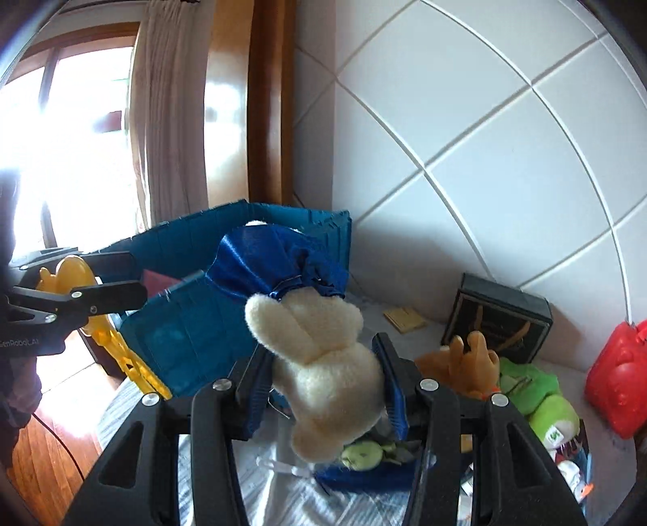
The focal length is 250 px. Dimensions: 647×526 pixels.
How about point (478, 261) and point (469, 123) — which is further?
point (478, 261)

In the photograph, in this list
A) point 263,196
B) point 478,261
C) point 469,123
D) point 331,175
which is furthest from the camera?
point 263,196

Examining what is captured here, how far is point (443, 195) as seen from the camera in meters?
0.60

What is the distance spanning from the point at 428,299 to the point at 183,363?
2.261 ft

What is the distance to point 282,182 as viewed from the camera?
774 mm

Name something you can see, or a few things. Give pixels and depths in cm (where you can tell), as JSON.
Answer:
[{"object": "green frog", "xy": [538, 398]}, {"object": "black box", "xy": [502, 320], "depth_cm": 48.1}, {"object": "red toy case", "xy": [619, 380]}, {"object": "blue satin dress", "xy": [269, 259], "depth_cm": 9.8}]

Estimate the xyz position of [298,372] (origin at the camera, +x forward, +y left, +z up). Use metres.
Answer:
(0.088, 0.009, -0.037)

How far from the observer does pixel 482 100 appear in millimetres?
420

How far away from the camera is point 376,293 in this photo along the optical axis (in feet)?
2.77

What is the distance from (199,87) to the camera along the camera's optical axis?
41.07 inches

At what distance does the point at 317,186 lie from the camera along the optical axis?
32.50 inches

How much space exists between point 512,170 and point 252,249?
66.7 cm

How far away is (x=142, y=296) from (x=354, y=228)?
731 mm

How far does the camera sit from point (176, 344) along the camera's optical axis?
0.27 m

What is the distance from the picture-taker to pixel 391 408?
0.08 meters

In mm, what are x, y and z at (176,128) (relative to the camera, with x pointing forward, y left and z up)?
(1174, 929, 921)

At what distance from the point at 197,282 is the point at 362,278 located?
2.086ft

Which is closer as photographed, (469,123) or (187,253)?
(469,123)
